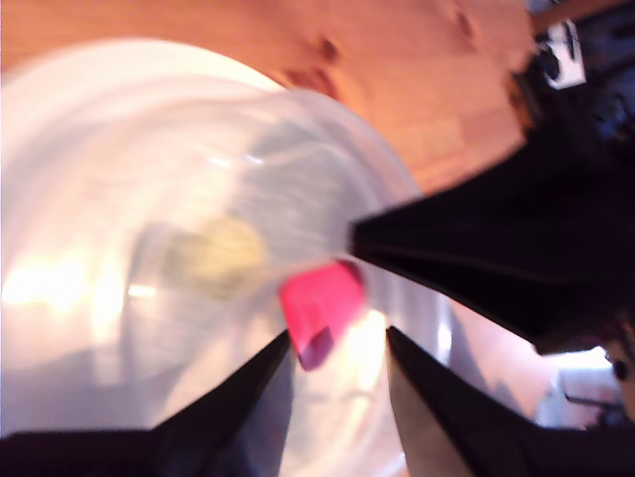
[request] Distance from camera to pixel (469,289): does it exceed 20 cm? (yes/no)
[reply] no
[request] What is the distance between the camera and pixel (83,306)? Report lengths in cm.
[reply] Its depth is about 15.3 cm.
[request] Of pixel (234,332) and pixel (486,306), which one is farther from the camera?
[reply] I think pixel (234,332).
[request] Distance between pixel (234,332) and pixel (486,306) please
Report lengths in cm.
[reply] They're about 10.5 cm apart.
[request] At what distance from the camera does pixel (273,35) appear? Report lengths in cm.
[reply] Close to 23.1 cm.
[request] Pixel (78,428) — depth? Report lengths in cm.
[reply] The depth is 14.9 cm.
